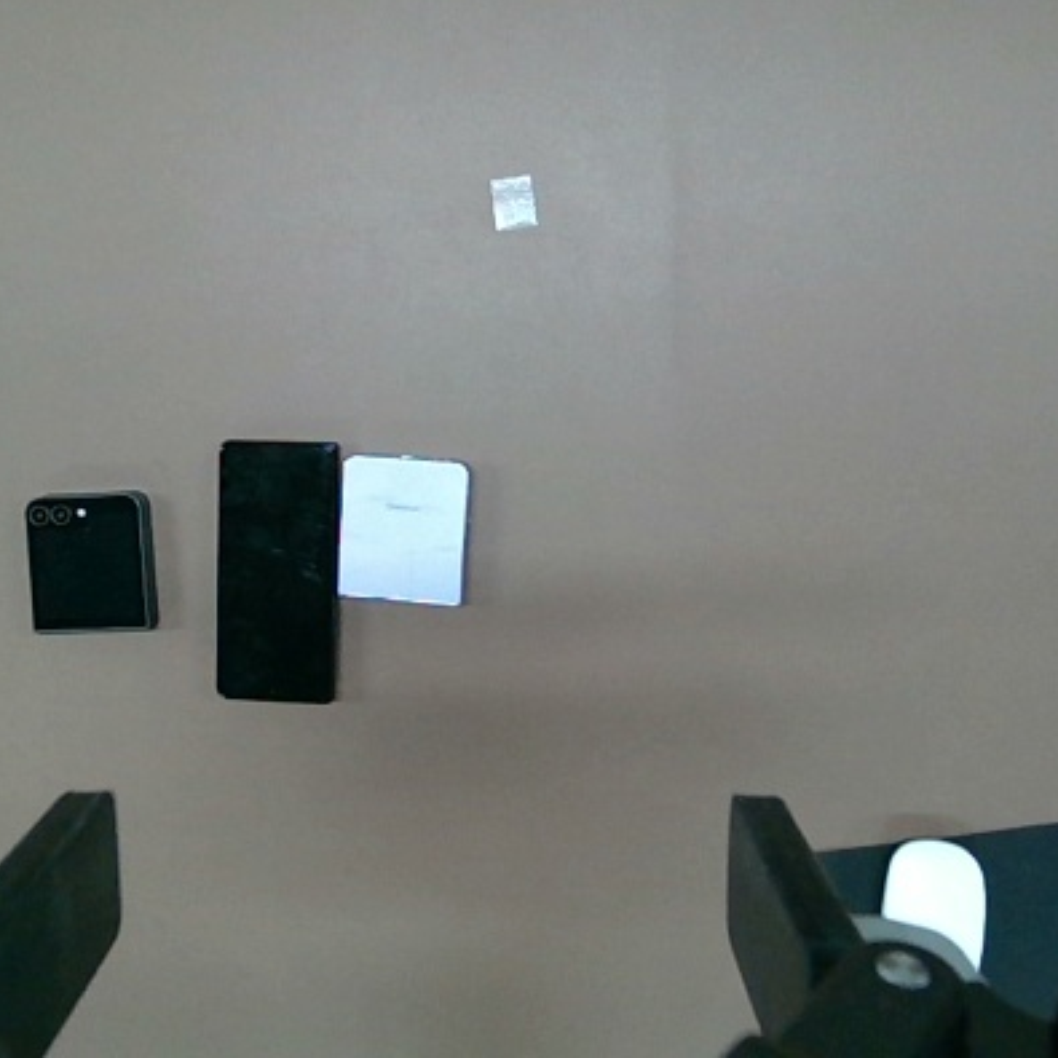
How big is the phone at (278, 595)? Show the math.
Real size ≈ 15.5 cm
Edges: (278, 443), (278, 700)
Apparent size = 700 − 443 = 257 px
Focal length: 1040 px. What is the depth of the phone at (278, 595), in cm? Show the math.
Distance = focal length × real size ÷ apparent size = 1040 × 15.5 ÷ 257 = 62.7 cm
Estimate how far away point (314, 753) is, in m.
0.637
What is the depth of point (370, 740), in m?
0.634
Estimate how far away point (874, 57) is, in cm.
58.8
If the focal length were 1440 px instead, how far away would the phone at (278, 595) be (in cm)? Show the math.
Distance = focal length × real size ÷ apparent size = 1440 × 15.5 ÷ 257 = 86.8 cm
